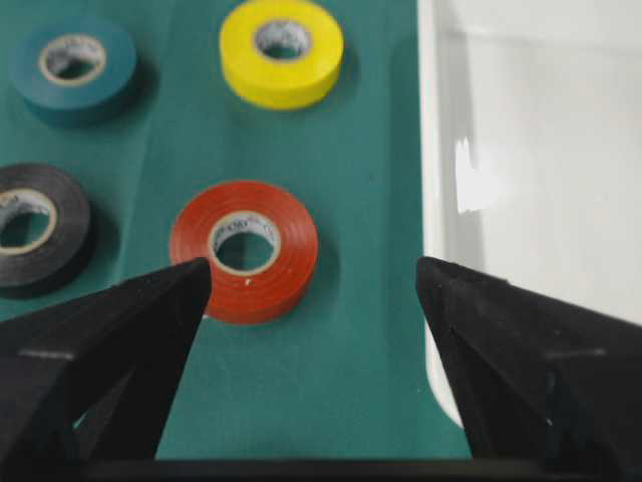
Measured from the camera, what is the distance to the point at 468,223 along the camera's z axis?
1.179 ft

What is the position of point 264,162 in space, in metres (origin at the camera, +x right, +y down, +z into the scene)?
(-0.030, -0.050, 0.373)

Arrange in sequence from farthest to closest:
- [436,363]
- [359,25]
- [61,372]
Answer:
[359,25] > [436,363] > [61,372]

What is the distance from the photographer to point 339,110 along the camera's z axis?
393 mm

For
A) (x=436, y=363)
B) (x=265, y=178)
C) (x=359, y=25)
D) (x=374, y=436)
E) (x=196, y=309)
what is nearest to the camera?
(x=196, y=309)

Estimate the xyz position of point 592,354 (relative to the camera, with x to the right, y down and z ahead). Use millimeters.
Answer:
(37, 14, 87)

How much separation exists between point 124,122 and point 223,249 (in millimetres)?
102

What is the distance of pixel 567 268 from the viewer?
35.1 centimetres

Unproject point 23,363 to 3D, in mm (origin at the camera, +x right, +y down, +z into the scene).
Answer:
(-39, 15, 86)

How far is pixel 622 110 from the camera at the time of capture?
40.5cm

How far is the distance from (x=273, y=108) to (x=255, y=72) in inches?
0.94

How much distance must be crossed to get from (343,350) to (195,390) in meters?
0.07

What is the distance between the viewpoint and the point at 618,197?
1.228 feet

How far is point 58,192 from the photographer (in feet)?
1.10

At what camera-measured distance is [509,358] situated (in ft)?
0.33

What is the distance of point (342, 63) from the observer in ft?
1.35

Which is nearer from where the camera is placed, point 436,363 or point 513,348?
point 513,348

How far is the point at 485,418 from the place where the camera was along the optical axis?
0.12m

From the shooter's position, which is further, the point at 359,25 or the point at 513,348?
the point at 359,25

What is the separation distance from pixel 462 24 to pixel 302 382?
0.26 metres

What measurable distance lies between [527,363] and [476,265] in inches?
10.22

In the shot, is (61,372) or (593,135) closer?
(61,372)

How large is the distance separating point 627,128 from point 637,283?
4.19 inches
